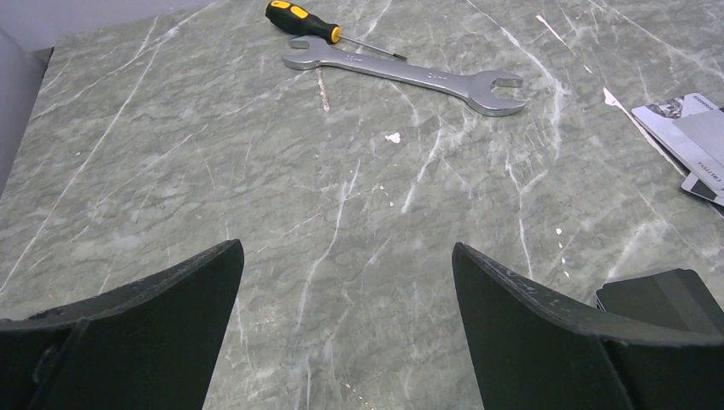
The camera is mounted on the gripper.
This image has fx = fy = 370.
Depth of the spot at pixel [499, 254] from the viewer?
23.5 centimetres from the camera.
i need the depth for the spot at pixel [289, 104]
Roughly 32.5 centimetres.
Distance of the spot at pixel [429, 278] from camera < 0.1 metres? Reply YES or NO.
NO
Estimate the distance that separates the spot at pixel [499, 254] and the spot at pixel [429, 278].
Close to 4.7 centimetres.
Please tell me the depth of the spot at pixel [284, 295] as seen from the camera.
I'd estimate 23.4 centimetres.
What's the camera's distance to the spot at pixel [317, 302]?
22.9 centimetres.
